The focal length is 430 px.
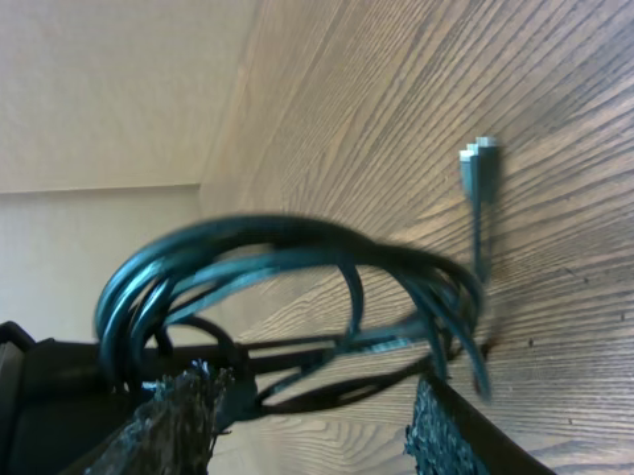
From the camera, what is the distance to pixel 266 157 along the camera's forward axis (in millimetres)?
616

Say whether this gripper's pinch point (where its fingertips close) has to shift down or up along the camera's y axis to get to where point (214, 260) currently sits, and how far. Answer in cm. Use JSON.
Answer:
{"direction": "up", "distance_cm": 2.8}

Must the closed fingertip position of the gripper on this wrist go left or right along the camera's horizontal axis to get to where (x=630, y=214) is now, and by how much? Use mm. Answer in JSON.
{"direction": "right", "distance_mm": 148}

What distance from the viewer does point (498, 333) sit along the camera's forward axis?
0.28m

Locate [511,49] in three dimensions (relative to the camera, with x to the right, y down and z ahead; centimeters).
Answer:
(11.2, -10.8, 24.3)

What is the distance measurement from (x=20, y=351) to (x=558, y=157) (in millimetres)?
272

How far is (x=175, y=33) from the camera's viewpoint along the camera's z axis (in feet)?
1.92

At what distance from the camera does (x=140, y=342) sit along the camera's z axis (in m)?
0.14

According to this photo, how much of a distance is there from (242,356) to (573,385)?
0.19 meters

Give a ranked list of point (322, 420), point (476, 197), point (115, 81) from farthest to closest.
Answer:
point (115, 81) → point (322, 420) → point (476, 197)

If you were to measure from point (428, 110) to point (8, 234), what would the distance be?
953 millimetres

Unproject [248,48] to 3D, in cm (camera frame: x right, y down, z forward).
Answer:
(-9.8, -27.3, 61.5)

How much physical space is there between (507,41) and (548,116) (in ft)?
0.17

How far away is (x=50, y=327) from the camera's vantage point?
2.880 feet

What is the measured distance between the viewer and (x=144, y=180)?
95.4cm

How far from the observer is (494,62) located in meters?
0.25

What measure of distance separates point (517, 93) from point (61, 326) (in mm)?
948

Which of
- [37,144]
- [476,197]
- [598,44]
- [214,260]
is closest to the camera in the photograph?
[214,260]

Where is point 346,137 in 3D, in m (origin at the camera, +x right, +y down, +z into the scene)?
(0.029, -0.096, 0.413)

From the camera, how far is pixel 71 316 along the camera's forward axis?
90.1 centimetres

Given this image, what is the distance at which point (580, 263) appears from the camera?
0.739 feet

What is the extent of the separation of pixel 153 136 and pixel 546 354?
0.76 m

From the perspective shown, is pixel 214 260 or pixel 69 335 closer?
pixel 214 260

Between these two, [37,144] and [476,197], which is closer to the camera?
[476,197]

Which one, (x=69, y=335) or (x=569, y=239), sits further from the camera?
(x=69, y=335)

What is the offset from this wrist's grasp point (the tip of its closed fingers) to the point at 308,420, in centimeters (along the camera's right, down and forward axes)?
(-1.2, 22.7, 51.7)

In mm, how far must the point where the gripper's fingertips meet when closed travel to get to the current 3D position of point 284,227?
44
